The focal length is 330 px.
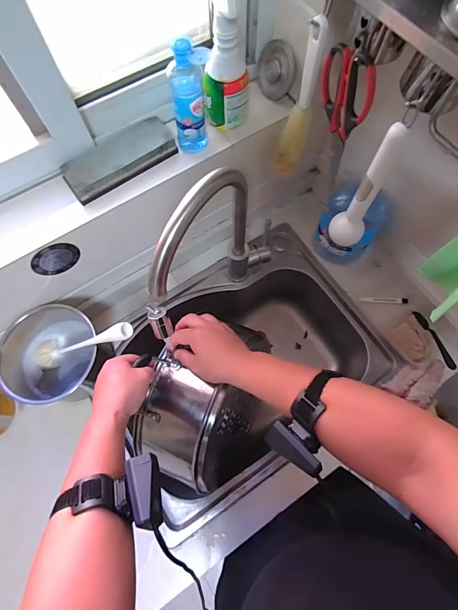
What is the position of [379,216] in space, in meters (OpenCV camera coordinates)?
(0.295, -0.173, 0.653)

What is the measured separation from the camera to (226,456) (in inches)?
25.57

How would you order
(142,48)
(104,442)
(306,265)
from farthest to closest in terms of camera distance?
(306,265), (142,48), (104,442)

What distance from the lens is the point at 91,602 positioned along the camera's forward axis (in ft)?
0.902

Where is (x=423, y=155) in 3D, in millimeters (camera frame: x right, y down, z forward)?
(324, -250, 557)

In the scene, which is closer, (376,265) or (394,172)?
(394,172)

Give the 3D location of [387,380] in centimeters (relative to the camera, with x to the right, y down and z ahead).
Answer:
(33.0, 15.7, 69.7)

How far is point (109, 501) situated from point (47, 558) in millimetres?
63

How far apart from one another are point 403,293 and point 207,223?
18.58 inches

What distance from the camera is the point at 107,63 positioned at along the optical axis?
536 mm

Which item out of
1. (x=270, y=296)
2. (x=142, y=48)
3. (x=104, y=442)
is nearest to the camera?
(x=104, y=442)

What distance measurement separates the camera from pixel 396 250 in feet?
2.422

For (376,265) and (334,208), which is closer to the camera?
(334,208)

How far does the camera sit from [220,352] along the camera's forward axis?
0.478 m

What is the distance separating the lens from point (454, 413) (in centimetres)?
75.6

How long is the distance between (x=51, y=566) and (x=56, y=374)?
0.418 metres

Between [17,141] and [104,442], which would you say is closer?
[104,442]

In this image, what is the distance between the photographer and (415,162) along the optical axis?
0.582 m

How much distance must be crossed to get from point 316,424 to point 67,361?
0.492 m

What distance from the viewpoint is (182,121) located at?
51.1 cm

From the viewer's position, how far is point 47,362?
2.125 feet

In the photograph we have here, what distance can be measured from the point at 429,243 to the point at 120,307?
658mm

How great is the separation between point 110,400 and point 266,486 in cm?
35.9
